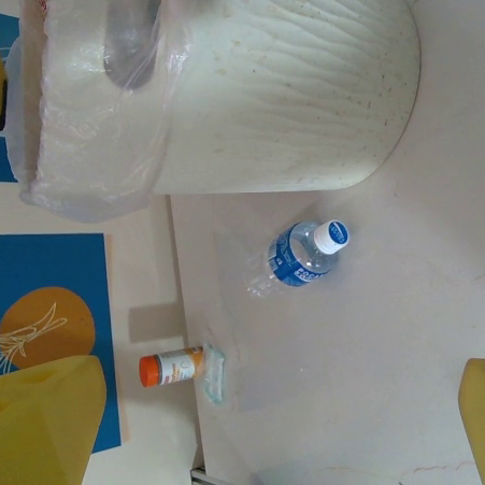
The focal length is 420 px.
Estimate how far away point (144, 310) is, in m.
0.88
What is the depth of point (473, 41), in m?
0.34
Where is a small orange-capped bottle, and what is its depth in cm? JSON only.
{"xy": [176, 366], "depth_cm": 72.4}
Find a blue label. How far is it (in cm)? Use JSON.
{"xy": [286, 267], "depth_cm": 45.1}
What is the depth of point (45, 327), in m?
0.77
